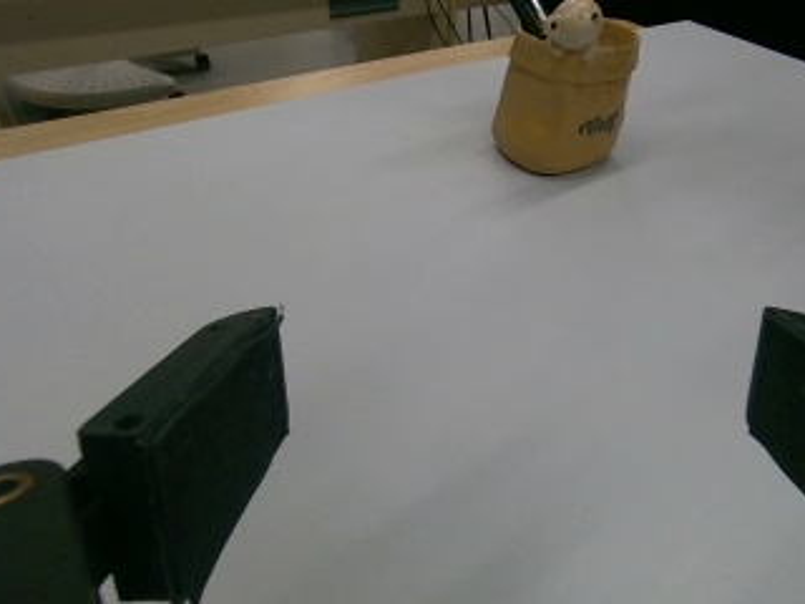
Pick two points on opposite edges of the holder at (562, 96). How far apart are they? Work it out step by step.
Real size ~ 7.7 cm
Opposite edges: (505, 79), (625, 108)
Size in the image = sqrt((625 - 505)**2 + (108 - 79)**2) = 123 px
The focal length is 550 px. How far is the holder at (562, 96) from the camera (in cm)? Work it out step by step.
Distance from the camera = focal length * real size / size in the image = 550 * 7.7 / 123 = 34.4 cm
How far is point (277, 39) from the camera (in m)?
2.24
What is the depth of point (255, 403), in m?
0.08
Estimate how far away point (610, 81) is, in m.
0.32
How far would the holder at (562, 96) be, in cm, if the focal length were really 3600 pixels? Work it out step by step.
Distance from the camera = focal length * real size / size in the image = 3600 * 7.7 / 123 = 225.4 cm
